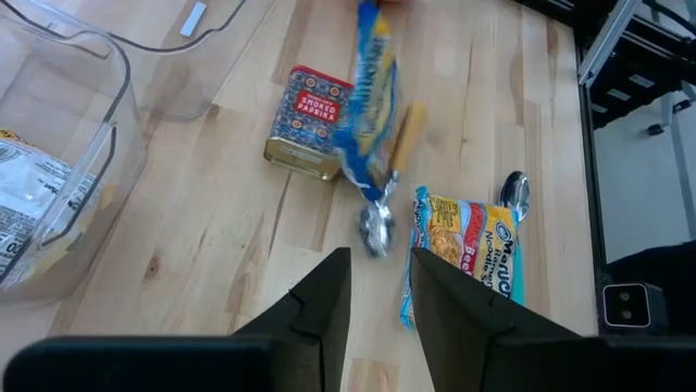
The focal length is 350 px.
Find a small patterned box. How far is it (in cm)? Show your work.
Location: (315, 97)
Endpoints: (298, 170), (330, 77)
Apparent size = sqrt((330 - 298)**2 + (170 - 77)**2) = 98 px
Actual size ~ 8.8 cm
Depth = focal length * actual size / apparent size = 350 * 8.8 / 98 = 31.4 cm
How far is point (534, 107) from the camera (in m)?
0.460
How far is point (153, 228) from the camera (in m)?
0.278
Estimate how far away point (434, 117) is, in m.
0.401
